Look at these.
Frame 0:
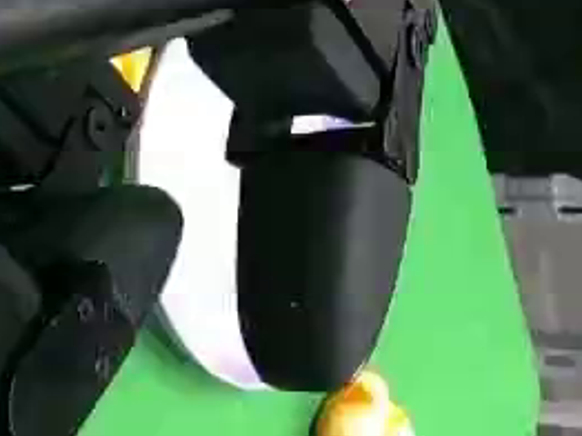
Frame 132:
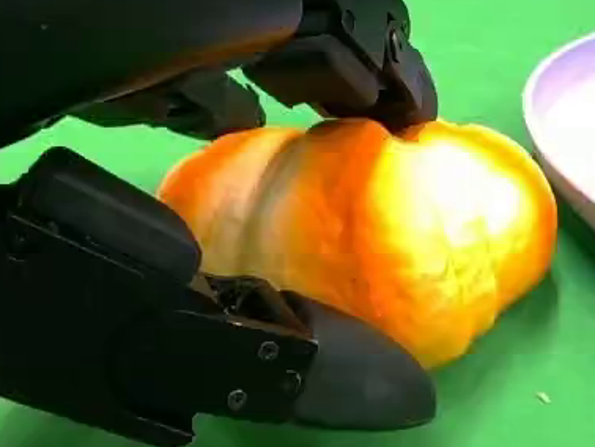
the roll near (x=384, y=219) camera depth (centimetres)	12.1
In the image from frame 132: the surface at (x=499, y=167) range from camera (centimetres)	14.1
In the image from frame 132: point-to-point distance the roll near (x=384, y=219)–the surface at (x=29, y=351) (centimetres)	6.8
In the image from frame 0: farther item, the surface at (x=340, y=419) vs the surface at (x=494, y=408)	surface at (x=494, y=408)
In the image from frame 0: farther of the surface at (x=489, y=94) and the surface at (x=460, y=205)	surface at (x=489, y=94)
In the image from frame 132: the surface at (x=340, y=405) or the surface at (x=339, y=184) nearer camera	surface at (x=340, y=405)
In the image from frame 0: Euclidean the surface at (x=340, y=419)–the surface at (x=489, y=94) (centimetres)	76.9
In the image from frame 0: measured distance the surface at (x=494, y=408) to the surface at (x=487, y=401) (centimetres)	2.4
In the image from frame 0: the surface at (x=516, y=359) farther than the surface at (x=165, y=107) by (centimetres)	47.8
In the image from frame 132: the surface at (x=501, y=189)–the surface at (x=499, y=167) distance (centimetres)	0.6
